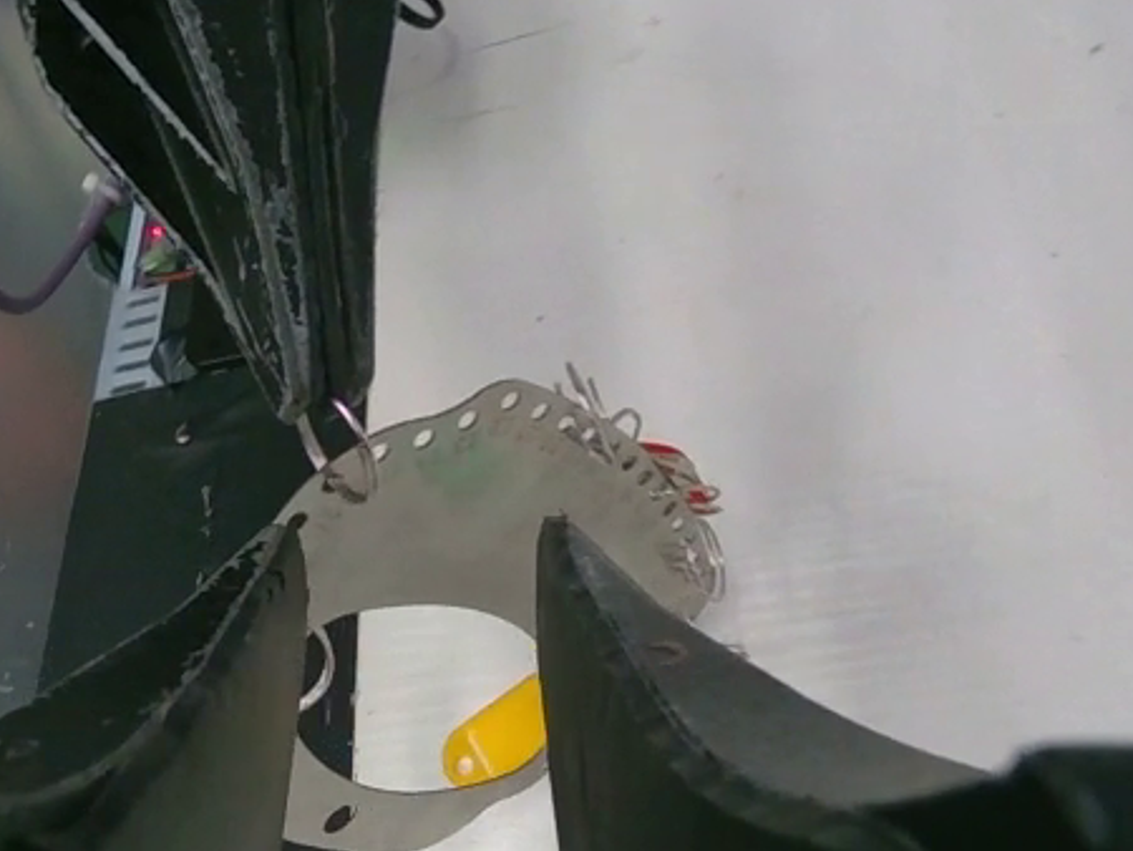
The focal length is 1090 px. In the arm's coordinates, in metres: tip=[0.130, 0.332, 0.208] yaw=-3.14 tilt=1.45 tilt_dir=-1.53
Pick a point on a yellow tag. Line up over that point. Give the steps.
Yellow tag: at (497, 736)
Spot straight below the gripper: (658, 823)
Offset right in the picture ≈ -0.043 m
Offset up in the picture ≈ 0.025 m
Picture right, in the arm's axes = (cos(yaw), sin(yaw)) = (cos(-3.14), sin(-3.14)) = (-1.000, -0.002)
Picture up, in the arm's axes = (-sin(yaw), cos(yaw)) = (0.002, -1.000)
Move = offset right * picture right + offset up * picture up = -0.043 * (-1.000, -0.002) + 0.025 * (0.002, -1.000) = (0.043, -0.025) m
New position = tip + move = (0.130, 0.332) + (0.043, -0.025) = (0.173, 0.307) m
Length of the move = sqrt(0.043^2 + (-0.025)^2) = 0.050 m
Lined up already (within 0.02 m)? 0.050 >= 0.02, so no
